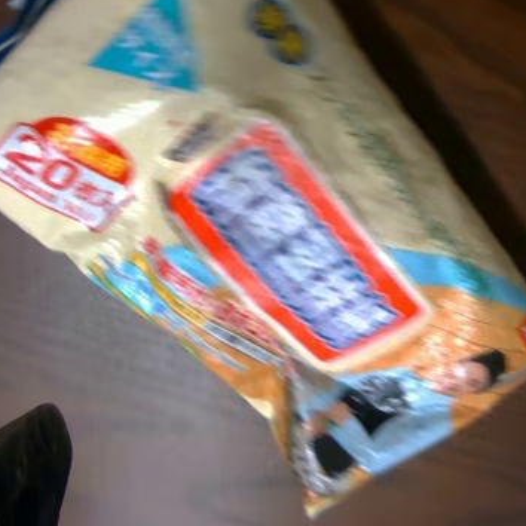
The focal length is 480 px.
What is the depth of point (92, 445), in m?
0.23
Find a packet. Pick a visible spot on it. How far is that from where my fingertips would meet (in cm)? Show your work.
Where the fingertips would meet: at (296, 433), depth ≈ 9.5 cm
Packet: at (171, 124), depth ≈ 13.6 cm
Ahead = object depth - fingertip depth = 13.6 - 9.5 = 4.1 cm
Right of the fingertips ≈ -3.5 cm
Down from the fingertips ≈ -7.2 cm
Distance = √(ahead² + right² + down²) = √(4.1² + (-3.5)² + (-7.2)²) = 9.0 cm
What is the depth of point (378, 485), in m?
0.24
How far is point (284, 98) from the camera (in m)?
0.14
